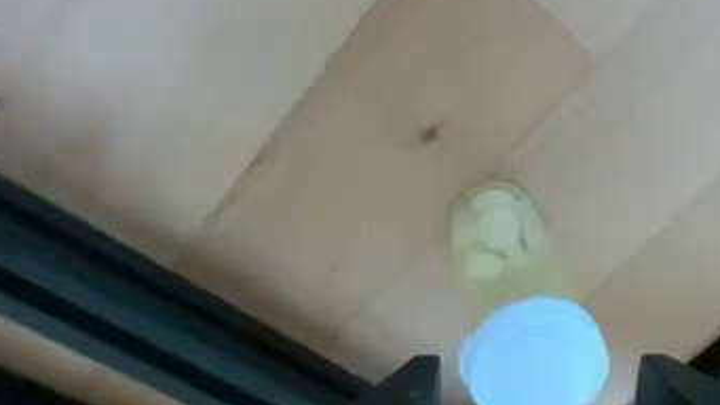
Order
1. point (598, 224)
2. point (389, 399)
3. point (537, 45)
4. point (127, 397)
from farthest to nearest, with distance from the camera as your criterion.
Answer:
point (127, 397)
point (598, 224)
point (537, 45)
point (389, 399)

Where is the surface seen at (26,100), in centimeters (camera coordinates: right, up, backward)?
(-7.2, 2.2, -16.5)

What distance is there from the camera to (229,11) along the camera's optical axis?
0.15 m

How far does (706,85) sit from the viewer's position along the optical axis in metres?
0.16

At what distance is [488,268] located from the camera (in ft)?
0.54

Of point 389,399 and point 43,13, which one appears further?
point 43,13

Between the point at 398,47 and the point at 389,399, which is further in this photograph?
the point at 398,47

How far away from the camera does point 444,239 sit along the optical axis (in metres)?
0.18

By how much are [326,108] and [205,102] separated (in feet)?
0.09

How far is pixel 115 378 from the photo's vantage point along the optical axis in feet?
0.65

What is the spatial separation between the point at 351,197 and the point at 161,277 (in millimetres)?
52

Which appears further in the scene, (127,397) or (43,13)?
(127,397)

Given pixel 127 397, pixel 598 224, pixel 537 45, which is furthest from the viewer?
pixel 127 397

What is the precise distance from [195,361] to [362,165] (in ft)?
0.21

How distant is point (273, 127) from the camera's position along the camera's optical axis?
16.6 centimetres

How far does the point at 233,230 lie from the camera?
0.18m

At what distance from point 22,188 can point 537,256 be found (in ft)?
0.41

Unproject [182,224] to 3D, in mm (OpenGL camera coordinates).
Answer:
(-43, -6, -179)

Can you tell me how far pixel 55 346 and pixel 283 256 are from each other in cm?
6.7

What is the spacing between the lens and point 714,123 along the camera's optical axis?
0.529 ft

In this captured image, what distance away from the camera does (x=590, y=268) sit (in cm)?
18.2

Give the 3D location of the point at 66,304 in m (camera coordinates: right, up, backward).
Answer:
(-0.067, -0.024, -0.169)

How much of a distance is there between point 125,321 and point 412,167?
77mm
